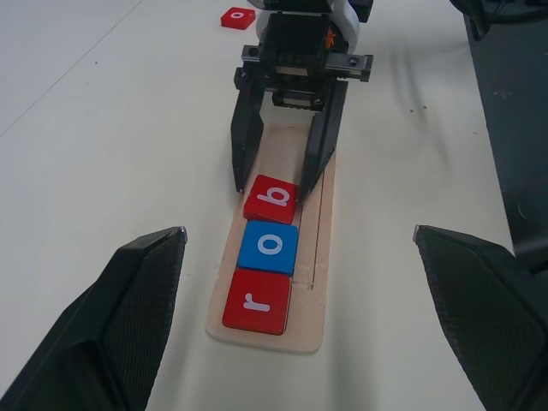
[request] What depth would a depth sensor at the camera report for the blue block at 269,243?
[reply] 20.3 centimetres.
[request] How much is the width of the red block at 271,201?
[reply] 3.2 centimetres.
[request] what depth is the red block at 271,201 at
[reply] 21.8 centimetres.
